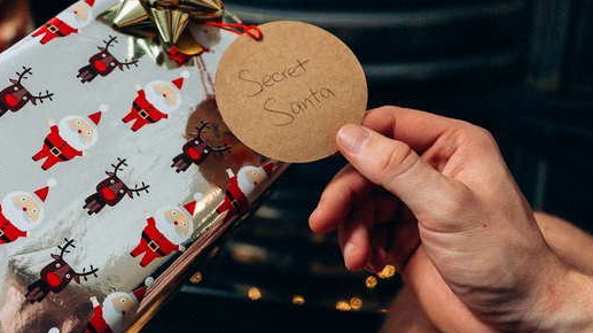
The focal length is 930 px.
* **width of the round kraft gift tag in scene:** 7.5 cm
